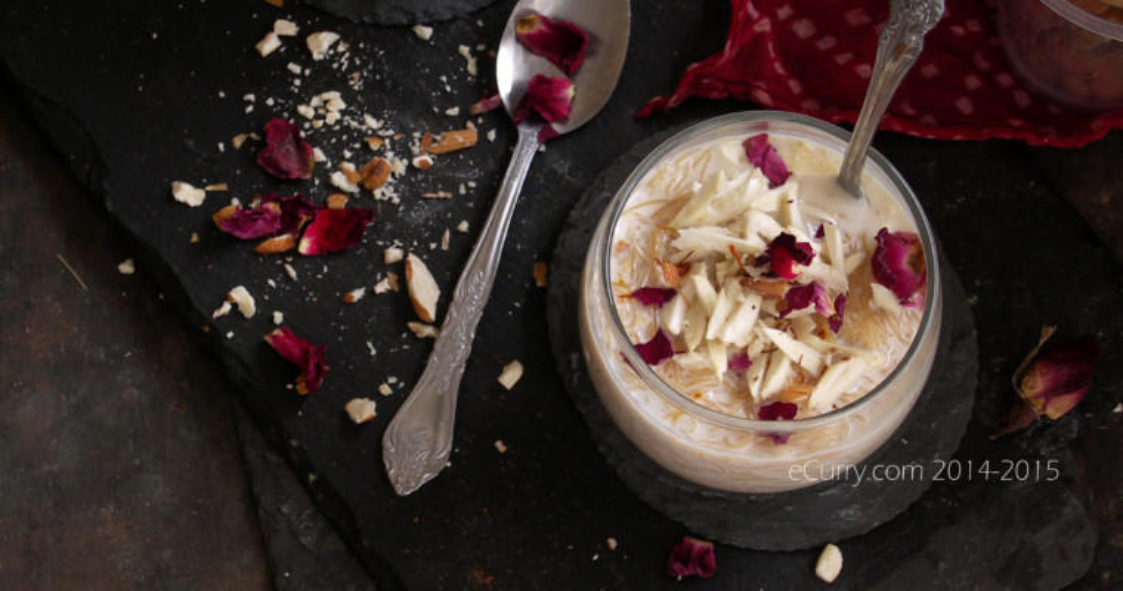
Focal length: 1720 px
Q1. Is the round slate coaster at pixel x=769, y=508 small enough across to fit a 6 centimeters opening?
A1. nope

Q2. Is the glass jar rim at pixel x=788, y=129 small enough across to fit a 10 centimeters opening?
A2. yep

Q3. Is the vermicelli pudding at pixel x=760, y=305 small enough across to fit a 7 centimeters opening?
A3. nope

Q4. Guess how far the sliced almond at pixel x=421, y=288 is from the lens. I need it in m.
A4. Somewhere near 0.442 meters.

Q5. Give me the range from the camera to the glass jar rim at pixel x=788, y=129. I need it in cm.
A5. The depth is 40.4 centimeters.

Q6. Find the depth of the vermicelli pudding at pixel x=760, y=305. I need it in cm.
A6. I'd say 38.0 centimeters.

